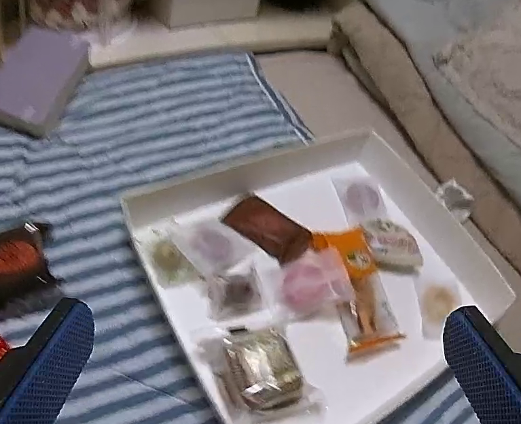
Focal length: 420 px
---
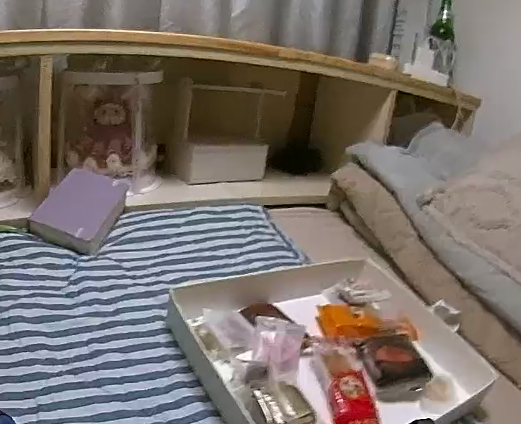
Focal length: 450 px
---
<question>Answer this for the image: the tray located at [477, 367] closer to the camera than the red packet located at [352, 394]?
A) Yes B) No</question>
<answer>B</answer>
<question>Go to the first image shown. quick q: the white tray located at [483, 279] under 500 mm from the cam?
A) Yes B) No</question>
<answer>A</answer>
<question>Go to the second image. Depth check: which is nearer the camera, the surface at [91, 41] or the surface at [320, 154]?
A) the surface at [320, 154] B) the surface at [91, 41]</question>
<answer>B</answer>
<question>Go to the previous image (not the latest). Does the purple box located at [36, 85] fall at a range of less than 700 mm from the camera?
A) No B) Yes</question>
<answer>B</answer>
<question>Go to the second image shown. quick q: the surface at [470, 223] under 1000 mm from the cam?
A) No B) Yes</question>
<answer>B</answer>
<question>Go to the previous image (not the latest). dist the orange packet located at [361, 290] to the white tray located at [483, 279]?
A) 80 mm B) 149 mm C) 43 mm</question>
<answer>B</answer>
